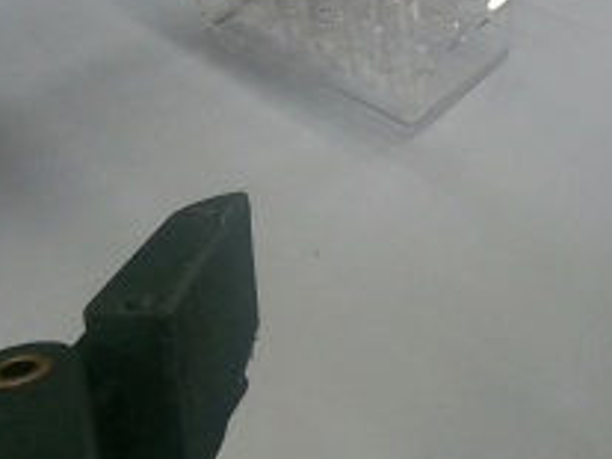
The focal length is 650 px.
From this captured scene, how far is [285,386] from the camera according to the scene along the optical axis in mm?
225

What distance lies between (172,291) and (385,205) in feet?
0.662

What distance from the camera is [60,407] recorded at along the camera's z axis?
67 millimetres

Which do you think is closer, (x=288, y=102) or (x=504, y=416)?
(x=504, y=416)

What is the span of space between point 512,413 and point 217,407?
5.81 inches

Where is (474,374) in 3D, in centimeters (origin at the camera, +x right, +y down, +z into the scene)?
(5.8, 5.0, 21.5)

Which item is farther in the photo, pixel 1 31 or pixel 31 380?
pixel 1 31

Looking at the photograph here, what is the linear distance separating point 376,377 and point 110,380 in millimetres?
157

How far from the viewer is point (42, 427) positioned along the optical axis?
0.213 feet

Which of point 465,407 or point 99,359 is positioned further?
point 465,407

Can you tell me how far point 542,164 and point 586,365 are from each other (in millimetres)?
99

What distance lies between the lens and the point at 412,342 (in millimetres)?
227

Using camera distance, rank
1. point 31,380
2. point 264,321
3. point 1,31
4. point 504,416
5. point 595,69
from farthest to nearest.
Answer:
point 1,31
point 595,69
point 264,321
point 504,416
point 31,380

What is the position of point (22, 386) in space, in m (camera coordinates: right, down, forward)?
(-0.029, 0.016, 0.071)

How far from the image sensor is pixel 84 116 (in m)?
0.341

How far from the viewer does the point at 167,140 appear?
32.1 cm

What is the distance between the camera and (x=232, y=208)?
98 mm

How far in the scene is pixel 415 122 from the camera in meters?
0.298

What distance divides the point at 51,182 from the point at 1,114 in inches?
2.63

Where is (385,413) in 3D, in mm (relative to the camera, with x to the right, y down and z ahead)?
(27, 61, 212)

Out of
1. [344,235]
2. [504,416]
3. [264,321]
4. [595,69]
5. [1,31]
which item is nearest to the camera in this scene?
[504,416]

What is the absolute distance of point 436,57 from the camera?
0.281 m

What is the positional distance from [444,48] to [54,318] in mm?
195
